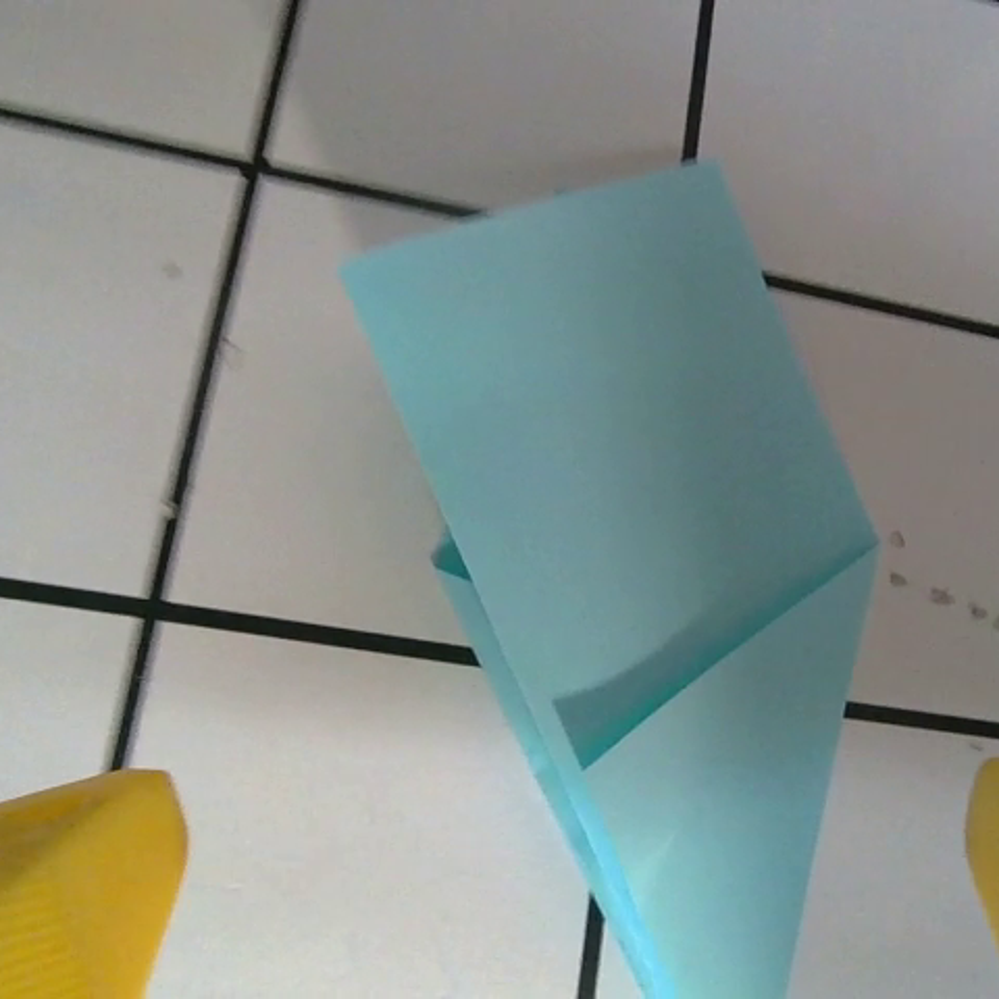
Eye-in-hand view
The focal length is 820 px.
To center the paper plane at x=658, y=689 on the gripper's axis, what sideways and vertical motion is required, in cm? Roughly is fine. Right by 2 centimeters, down by 3 centimeters.
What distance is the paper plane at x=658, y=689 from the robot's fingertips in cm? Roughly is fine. Approx. 7 centimeters.
